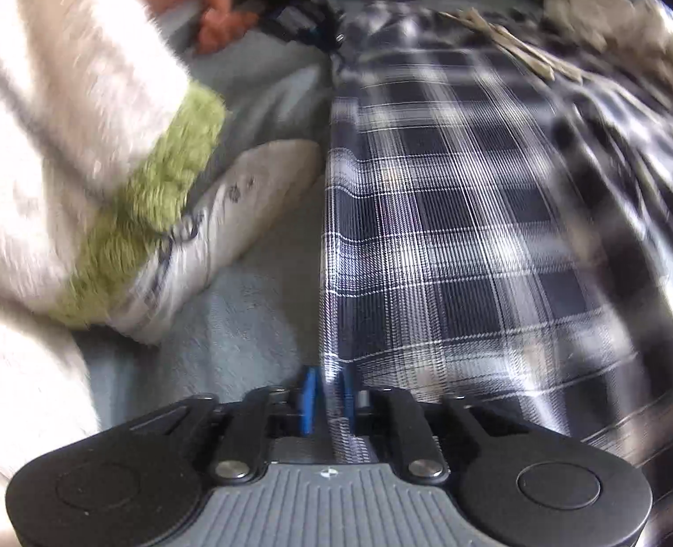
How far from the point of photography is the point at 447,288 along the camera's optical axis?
0.18 m

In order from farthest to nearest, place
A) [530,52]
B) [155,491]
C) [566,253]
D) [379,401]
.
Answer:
[530,52]
[566,253]
[379,401]
[155,491]

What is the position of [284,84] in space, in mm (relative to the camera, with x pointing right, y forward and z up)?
(-53, 304, 200)

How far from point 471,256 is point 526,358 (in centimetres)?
6.8

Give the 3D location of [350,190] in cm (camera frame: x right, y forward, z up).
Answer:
(0.9, 21.5, 5.5)

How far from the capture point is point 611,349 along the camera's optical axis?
0.14 meters

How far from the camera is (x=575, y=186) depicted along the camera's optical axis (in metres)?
0.20

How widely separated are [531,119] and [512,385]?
228mm

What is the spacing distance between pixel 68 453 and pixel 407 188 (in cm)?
22.2

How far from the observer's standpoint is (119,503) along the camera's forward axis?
37 mm

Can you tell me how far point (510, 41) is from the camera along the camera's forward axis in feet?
0.99

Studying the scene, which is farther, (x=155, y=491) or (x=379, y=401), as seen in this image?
(x=379, y=401)

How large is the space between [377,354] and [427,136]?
173 millimetres

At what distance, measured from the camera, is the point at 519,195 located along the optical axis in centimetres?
20.0

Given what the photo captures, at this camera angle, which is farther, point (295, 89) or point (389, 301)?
point (295, 89)

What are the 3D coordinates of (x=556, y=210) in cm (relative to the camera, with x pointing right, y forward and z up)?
(15.2, 19.0, 4.6)

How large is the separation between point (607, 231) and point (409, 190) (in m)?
0.15

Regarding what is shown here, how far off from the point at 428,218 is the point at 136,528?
206 mm

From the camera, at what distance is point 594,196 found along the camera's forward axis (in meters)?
0.18

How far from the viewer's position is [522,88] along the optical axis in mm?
254

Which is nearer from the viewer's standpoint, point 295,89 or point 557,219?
point 557,219

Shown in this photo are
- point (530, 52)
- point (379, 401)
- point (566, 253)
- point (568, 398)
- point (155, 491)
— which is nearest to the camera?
point (155, 491)

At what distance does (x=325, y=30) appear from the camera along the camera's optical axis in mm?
290
